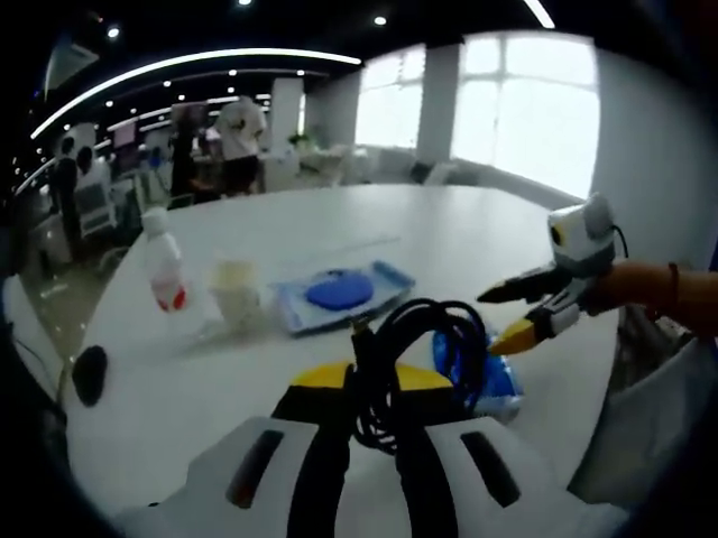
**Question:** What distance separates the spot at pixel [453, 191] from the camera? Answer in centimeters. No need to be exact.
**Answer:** Close to 132 centimeters.

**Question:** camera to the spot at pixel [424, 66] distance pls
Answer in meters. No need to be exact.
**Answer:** Approximately 2.38 meters.

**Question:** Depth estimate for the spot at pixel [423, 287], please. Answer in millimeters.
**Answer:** Maybe 410 millimeters.

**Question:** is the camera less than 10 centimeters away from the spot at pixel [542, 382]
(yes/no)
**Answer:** no

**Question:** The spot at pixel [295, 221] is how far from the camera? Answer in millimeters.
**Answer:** 641 millimeters or so.

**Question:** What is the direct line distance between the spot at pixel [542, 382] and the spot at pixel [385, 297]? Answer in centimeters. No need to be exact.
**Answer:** About 27 centimeters apart.

